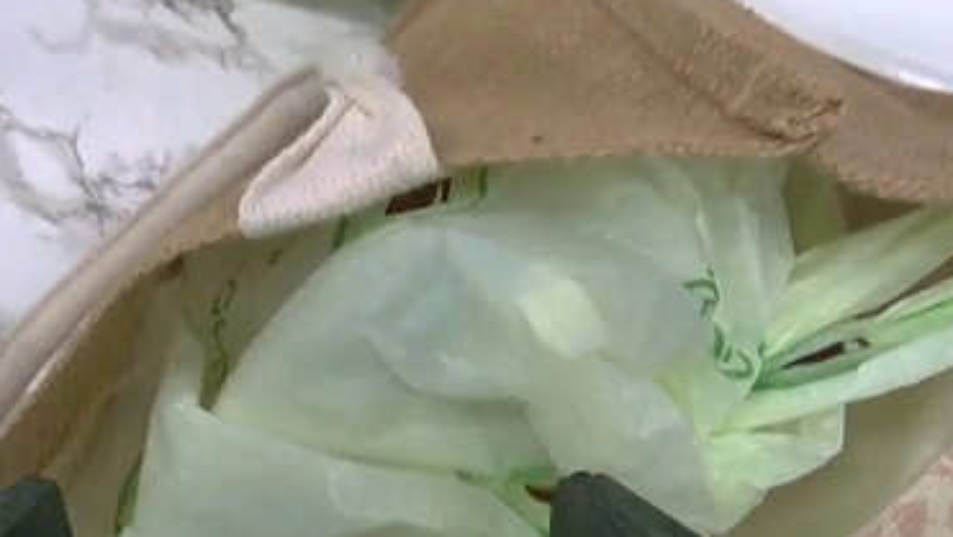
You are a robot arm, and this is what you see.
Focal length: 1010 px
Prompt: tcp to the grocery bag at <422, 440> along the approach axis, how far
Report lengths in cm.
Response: Around 4 cm to go.

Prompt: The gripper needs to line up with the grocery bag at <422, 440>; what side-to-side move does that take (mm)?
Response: My estimate is 21 mm to the right.

